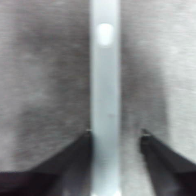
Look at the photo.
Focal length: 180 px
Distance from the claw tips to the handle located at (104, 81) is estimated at 4.2 cm.
